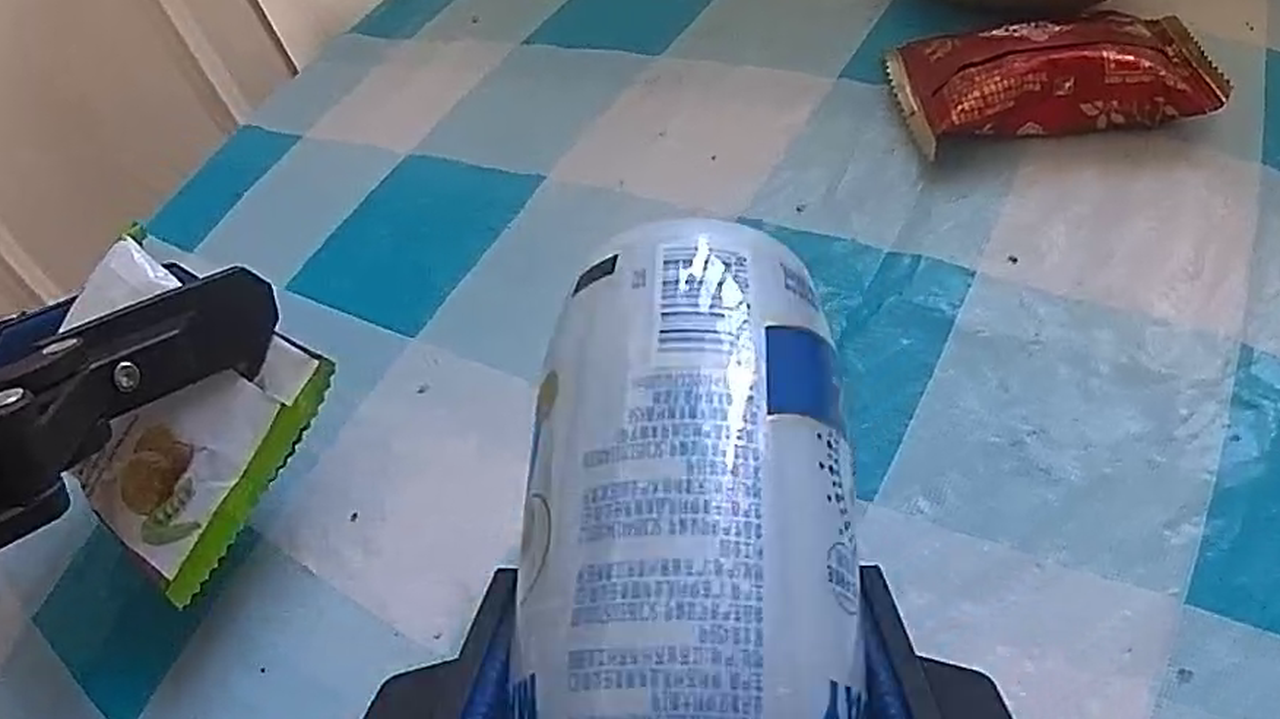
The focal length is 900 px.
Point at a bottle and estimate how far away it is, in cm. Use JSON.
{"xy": [688, 651], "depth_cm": 8.6}
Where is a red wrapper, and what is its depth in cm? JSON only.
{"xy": [1095, 70], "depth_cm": 18.3}
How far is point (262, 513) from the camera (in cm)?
17.9
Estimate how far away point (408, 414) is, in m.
0.19
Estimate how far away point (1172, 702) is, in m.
0.12
